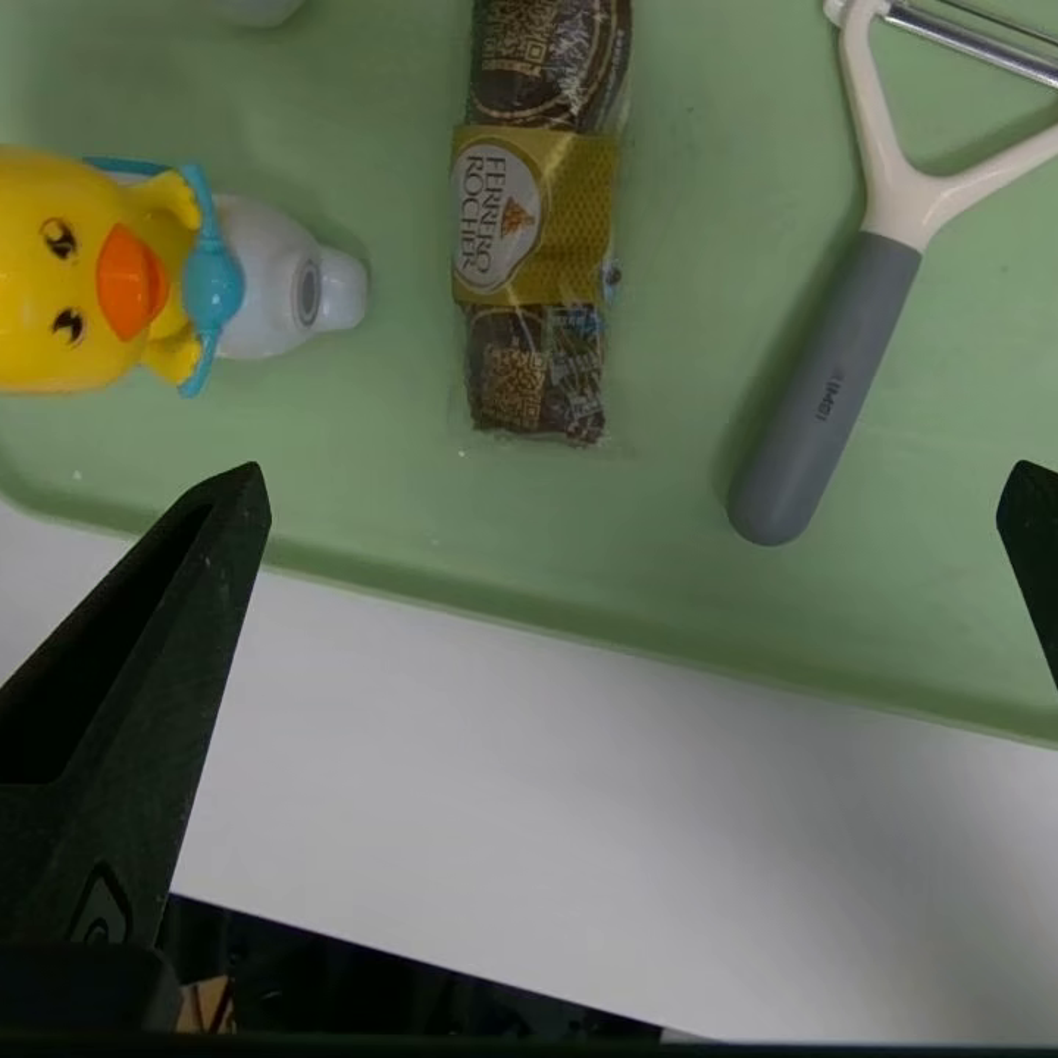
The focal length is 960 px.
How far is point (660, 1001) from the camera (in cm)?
33.0
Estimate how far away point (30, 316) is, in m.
0.181
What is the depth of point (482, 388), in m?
0.252
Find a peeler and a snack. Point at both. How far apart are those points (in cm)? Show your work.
Peeler: pixel (916, 200), depth ≈ 23.5 cm
Snack: pixel (537, 149), depth ≈ 22.4 cm
Difference across the image ≈ 9.4 cm
Depth difference = 23.5 − 22.4 = 1.1 cm
Total distance = √(difference across the image² + depth difference²) = √(9.4² + 1.1²) = 9.5 cm
